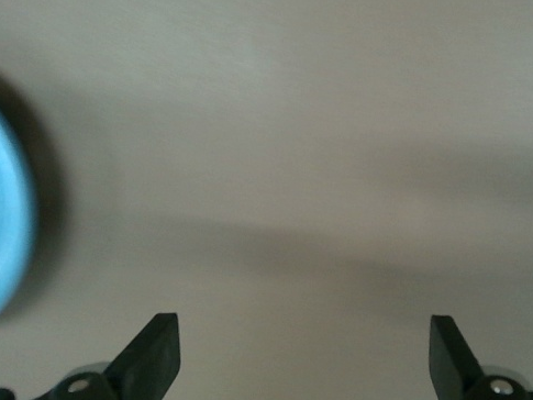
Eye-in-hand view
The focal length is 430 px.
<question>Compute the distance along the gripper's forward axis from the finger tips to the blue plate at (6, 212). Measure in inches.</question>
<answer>Approximately 4.4 inches.</answer>
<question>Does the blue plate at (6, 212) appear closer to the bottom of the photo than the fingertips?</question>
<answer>No.</answer>
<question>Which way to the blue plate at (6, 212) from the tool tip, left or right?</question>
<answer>Left, as far as I can tell.</answer>
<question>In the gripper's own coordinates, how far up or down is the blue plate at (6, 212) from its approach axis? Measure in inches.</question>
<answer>Shift 1.2 inches up.</answer>
